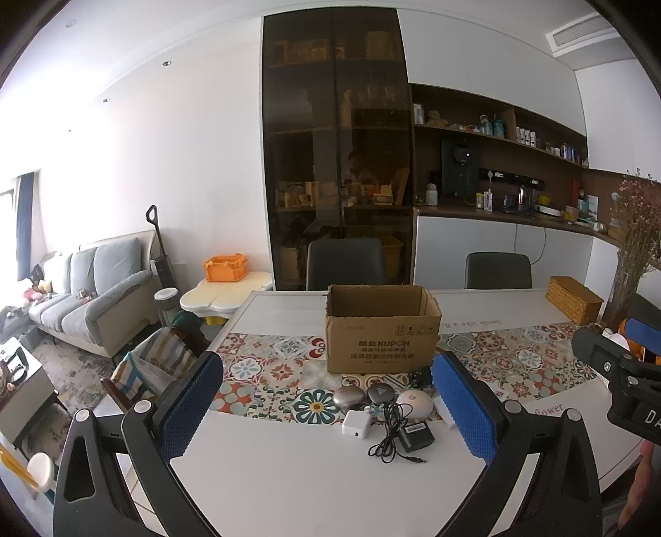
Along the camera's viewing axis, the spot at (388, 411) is 40.8 cm out.
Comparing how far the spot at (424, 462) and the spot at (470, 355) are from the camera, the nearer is the spot at (424, 462).
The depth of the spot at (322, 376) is 53.7 cm.
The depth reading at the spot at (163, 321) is 153.6 cm.
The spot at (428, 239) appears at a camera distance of 128.6 cm.
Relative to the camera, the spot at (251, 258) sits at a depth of 190.0 cm.
